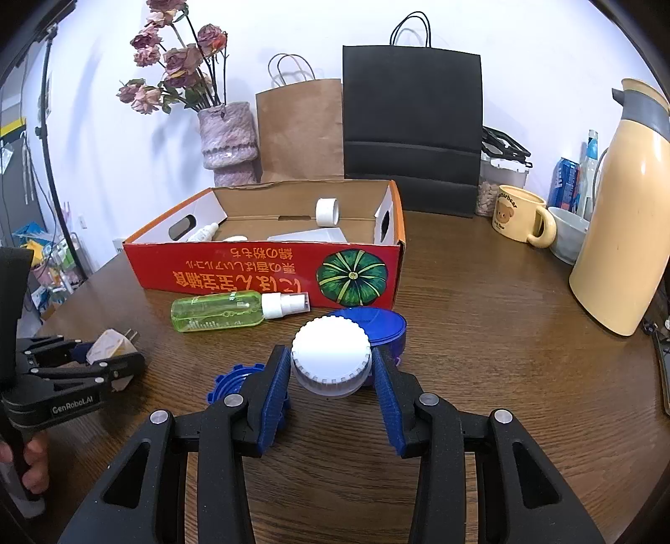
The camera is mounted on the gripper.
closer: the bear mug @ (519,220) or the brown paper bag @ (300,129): the bear mug
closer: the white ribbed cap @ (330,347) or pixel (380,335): the white ribbed cap @ (330,347)
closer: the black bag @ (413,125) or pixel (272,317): pixel (272,317)
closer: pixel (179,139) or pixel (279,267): pixel (279,267)
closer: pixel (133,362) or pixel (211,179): pixel (133,362)
